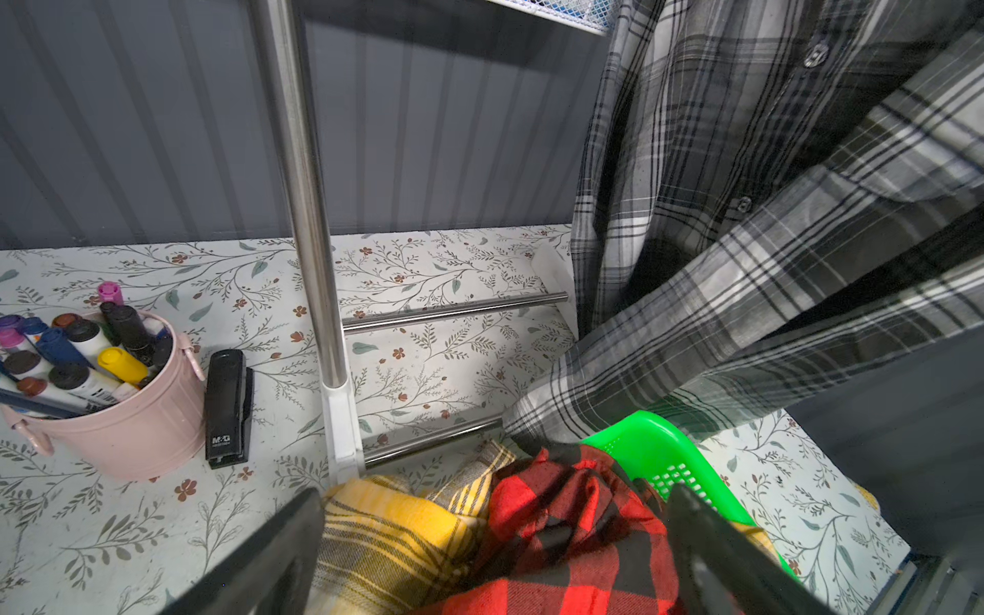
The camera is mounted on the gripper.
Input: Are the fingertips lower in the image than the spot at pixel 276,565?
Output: no
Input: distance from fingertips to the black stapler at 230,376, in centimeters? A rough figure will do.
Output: 36 centimeters
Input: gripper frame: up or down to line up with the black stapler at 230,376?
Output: down
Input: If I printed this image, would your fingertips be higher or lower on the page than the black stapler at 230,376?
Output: lower
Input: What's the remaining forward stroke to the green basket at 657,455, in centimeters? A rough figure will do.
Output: 21 centimeters
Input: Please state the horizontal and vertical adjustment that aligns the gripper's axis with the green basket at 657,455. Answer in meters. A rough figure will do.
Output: 0.18 meters to the right and 0.22 meters down
